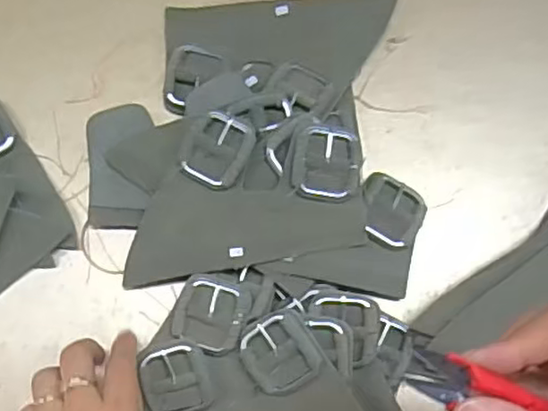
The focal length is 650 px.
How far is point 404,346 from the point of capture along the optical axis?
1.389 feet

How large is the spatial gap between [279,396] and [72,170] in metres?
0.21

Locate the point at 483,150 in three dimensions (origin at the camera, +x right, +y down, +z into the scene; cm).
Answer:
(14.4, -3.5, 46.7)

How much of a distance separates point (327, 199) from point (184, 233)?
0.10 metres

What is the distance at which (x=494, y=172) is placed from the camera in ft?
1.52

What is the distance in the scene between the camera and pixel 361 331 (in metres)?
0.40

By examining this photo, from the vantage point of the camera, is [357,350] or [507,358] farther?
[357,350]

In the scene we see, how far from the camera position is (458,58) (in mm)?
484

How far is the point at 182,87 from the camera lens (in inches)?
18.16

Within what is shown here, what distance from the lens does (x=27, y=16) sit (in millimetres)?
483

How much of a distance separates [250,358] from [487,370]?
0.17 meters

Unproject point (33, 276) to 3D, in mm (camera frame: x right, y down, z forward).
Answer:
(-164, 49, 432)

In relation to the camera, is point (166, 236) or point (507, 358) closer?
point (507, 358)

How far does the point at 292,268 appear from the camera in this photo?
1.387 ft

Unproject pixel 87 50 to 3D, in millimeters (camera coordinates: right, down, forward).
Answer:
(-134, -109, 478)

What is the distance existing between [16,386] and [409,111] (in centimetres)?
33.0

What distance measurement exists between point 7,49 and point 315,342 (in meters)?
0.30

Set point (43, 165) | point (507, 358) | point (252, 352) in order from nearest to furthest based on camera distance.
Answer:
point (507, 358), point (252, 352), point (43, 165)

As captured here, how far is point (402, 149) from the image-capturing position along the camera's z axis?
18.37 inches

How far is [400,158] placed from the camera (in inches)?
18.25

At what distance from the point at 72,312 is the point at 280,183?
16.5cm

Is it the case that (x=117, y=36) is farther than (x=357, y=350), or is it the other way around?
(x=117, y=36)

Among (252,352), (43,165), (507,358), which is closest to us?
(507,358)
